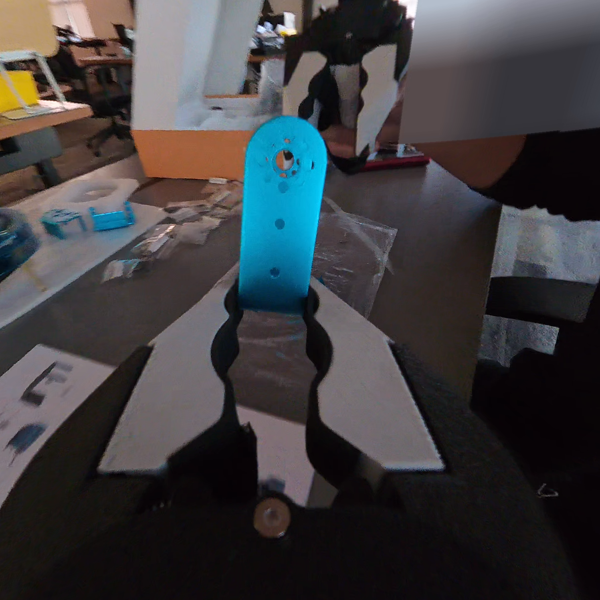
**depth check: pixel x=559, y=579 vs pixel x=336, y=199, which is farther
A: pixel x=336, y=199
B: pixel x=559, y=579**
A

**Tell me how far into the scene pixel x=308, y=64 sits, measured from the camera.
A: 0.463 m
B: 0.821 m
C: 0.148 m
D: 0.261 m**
D

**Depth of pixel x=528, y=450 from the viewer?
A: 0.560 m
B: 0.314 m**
B

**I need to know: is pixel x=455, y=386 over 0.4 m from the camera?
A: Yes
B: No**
B

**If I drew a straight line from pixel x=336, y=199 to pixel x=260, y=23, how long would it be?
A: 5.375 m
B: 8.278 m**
A

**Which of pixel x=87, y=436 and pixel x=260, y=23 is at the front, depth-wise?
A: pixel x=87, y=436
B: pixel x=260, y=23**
A

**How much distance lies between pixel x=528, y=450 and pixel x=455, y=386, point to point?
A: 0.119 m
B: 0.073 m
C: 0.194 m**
A

